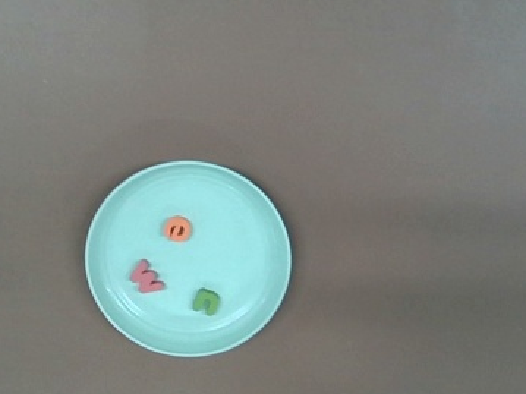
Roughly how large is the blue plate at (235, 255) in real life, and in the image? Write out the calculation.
True span ≈ 19.8 cm
Edges: (85, 259), (290, 259)
Apparent span = 290 - 85 = 205 px
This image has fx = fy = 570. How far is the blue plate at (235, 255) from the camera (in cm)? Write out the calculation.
Depth = focal length × true span / apparent span = 570 × 19.8 / 205 = 55.1 cm
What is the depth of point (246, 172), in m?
0.55
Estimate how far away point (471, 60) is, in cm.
52.3
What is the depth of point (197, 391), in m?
0.60
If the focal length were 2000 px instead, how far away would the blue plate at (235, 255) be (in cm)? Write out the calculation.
Depth = focal length × true span / apparent span = 2000 × 19.8 / 205 = 193.2 cm
